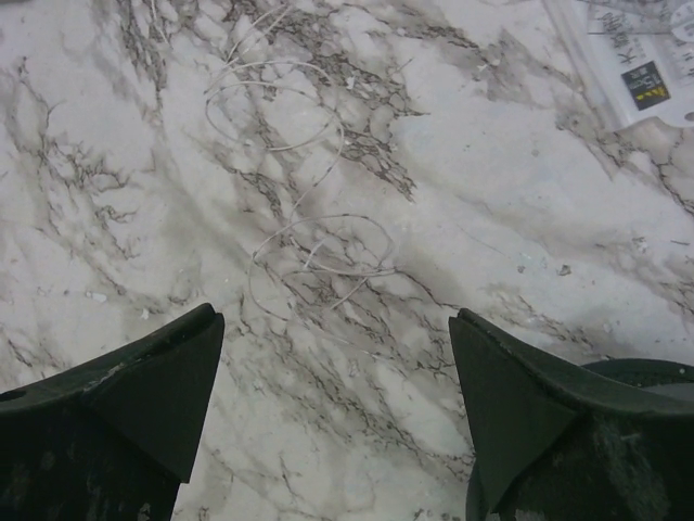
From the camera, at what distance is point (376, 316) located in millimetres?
280

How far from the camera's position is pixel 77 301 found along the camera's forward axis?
32.7 centimetres

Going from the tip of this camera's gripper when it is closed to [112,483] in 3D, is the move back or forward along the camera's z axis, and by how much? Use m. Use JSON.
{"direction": "back", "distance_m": 0.066}

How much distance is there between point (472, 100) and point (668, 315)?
6.91 inches

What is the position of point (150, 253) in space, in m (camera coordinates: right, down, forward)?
(-0.149, -0.008, 0.316)

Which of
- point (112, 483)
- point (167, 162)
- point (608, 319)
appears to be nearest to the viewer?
point (112, 483)

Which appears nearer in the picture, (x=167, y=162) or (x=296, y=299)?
(x=296, y=299)

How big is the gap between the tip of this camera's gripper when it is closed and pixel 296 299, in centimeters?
14.6

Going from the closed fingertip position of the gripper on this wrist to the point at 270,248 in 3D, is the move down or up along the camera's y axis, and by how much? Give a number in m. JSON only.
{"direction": "up", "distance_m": 0.030}

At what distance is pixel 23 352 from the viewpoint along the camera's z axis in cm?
33.5

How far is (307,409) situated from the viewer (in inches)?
11.27

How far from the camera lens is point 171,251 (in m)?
0.312

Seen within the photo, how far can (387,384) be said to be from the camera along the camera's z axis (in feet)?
0.907

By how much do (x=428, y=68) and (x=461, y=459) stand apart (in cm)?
25.3

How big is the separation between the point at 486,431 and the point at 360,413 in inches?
6.97

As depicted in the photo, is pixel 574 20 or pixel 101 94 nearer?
pixel 574 20

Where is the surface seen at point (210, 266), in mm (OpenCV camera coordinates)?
(-100, 2, 305)

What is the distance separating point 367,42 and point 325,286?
0.553 feet

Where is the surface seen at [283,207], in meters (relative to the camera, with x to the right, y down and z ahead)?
(-0.046, -0.039, 0.296)

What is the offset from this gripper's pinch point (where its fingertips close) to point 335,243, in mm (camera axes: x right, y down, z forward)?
(-4, -33, 139)

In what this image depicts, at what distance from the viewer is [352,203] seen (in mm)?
287

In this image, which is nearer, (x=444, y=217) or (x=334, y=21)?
(x=444, y=217)

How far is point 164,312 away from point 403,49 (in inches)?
9.87

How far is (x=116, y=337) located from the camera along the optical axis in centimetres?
31.8

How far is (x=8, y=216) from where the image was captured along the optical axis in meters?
0.344

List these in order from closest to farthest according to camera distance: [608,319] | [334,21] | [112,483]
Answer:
1. [112,483]
2. [608,319]
3. [334,21]

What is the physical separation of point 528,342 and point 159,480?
222mm
